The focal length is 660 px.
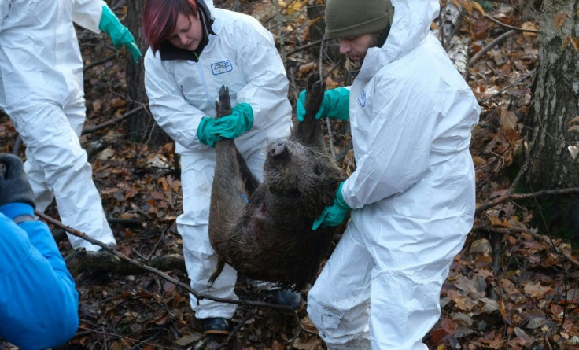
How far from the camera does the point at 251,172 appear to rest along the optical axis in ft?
17.7

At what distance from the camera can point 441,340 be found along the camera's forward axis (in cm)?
475

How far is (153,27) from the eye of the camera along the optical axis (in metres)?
4.61

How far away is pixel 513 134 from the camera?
5781 millimetres

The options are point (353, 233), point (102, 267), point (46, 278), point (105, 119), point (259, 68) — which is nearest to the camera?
point (46, 278)

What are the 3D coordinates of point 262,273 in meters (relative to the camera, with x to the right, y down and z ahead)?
(-0.20, 0.71, 4.81)

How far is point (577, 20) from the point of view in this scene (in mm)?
5113

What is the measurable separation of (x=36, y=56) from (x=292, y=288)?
3247 millimetres

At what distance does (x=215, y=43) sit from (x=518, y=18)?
382 cm

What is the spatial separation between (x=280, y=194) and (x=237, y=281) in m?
1.68

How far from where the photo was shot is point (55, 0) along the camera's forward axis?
617 cm

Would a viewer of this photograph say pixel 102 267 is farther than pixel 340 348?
Yes

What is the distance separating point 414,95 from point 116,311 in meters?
3.55

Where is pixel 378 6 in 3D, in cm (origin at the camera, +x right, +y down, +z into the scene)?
(48, -91, 358)

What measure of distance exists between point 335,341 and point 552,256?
2.15 m

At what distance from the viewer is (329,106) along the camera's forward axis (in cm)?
475

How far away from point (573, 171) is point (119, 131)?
5617 mm

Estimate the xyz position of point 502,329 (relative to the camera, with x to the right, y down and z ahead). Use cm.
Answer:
(158, 114, 490)

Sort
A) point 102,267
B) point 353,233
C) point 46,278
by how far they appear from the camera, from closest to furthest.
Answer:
1. point 46,278
2. point 353,233
3. point 102,267

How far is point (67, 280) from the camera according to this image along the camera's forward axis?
11.3 feet

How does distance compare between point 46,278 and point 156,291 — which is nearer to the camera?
point 46,278

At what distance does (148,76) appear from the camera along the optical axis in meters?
5.07

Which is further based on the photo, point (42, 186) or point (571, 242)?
point (42, 186)
